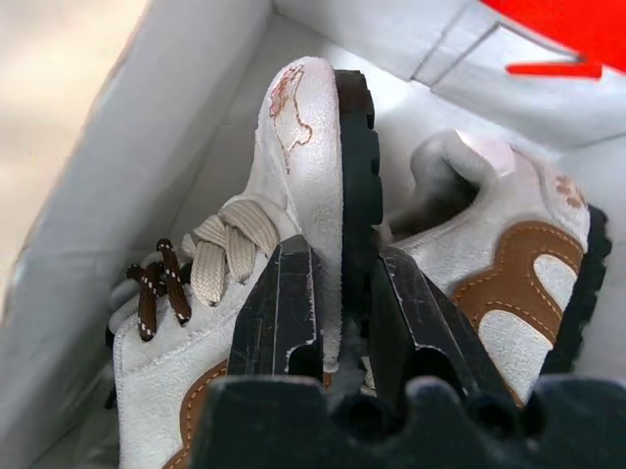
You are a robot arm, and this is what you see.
Query: Need depth of the sneakers at (x=319, y=195) from the camera. (Unit: centimetres)
Result: About 9.1 cm.
Query: hey which is further back, the surface at (x=531, y=110) or the surface at (x=457, y=248)
Result: The surface at (x=531, y=110).
Query: The surface at (x=498, y=314) is how far from the camera? (Unit: centimetres)
Result: About 10.1 cm.
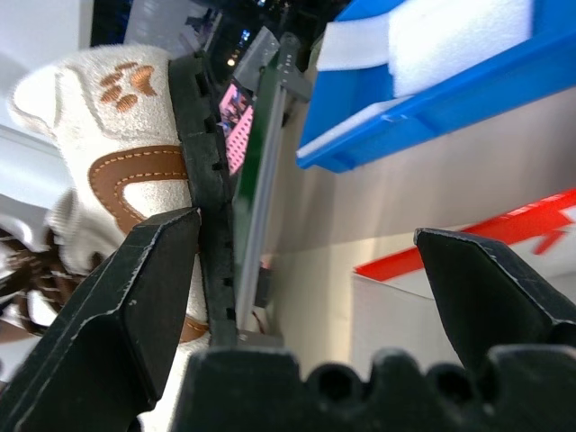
Query: Need depth of the surface at (x=421, y=196) from the camera. (Unit: centimetres)
Result: About 31.9 cm.
Query: hey which is further back, the shoe at (x=118, y=118) or the surface at (x=358, y=60)
Result: The surface at (x=358, y=60).
Query: The surface at (x=352, y=336) is how far from the camera? (Unit: centimetres)
Result: About 21.6 cm.
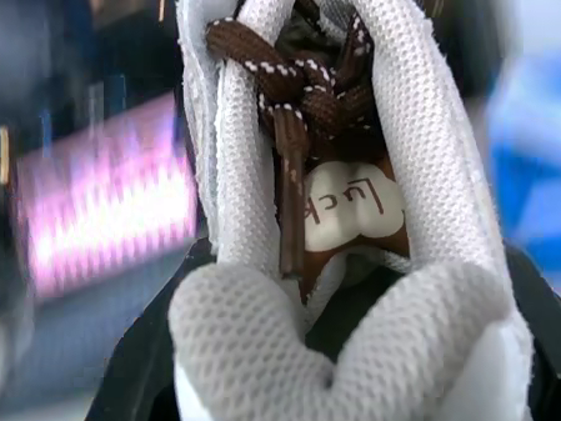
Query: Need depth of the surface at (x=446, y=205) from the camera. (Unit: centimetres)
Result: About 6.4 cm.
Query: hey which is further back, the surface at (x=211, y=324) or the surface at (x=59, y=203)
Result: The surface at (x=59, y=203).
Query: The surface at (x=417, y=91) is how far from the camera? (Unit: centimetres)
Result: About 6.9 cm.
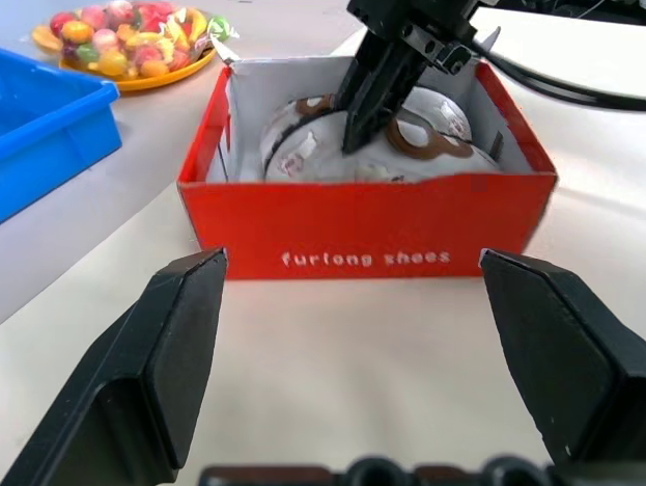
Query: Need depth of the surface at (x=159, y=475) from the camera. (Unit: centimetres)
Result: About 6.7 cm.
Query: hey which is further back, the box at (x=368, y=227) or the shoes at (x=302, y=150)
Result: The shoes.
Query: The surface at (x=365, y=446) is how far from the camera? (Unit: centimetres)
Result: About 18.1 cm.
